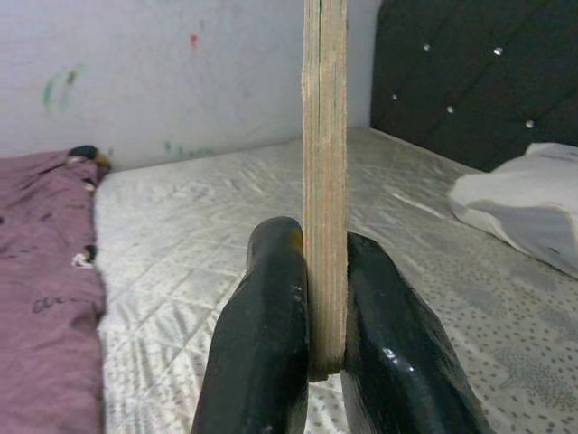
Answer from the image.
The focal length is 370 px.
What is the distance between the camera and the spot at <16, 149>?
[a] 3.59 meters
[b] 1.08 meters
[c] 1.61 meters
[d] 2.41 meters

[b]

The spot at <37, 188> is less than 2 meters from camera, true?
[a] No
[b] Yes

[b]

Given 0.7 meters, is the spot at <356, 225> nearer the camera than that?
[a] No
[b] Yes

[a]

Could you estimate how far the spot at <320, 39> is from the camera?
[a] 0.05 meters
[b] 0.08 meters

[b]

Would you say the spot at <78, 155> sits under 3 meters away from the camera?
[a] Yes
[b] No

[a]

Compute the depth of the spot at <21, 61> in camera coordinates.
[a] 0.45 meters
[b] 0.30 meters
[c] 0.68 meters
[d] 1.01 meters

[d]

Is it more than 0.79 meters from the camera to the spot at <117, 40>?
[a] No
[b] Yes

[b]

